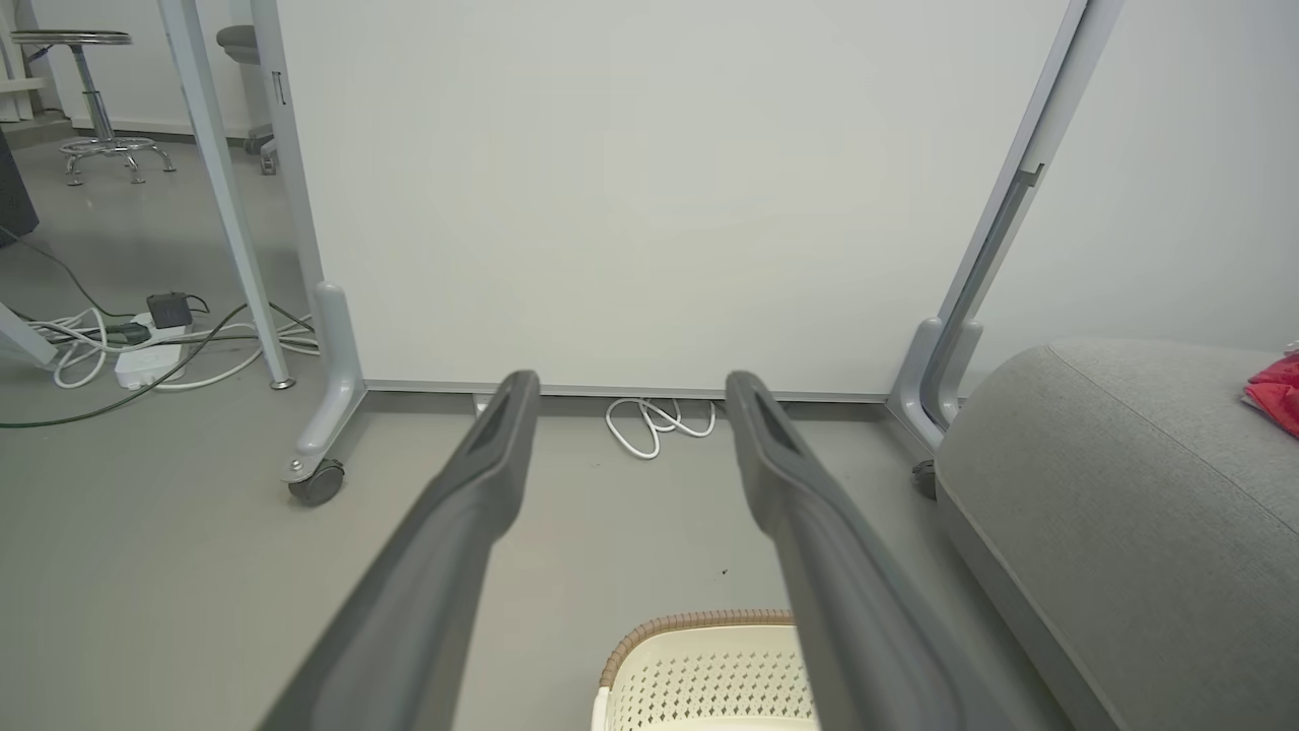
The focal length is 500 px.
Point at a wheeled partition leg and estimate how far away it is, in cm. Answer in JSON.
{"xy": [313, 473], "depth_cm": 63.9}
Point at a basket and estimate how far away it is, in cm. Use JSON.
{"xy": [705, 671], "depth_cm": 44.6}
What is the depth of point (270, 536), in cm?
60.6
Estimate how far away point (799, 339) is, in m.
0.823
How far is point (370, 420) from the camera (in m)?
0.810
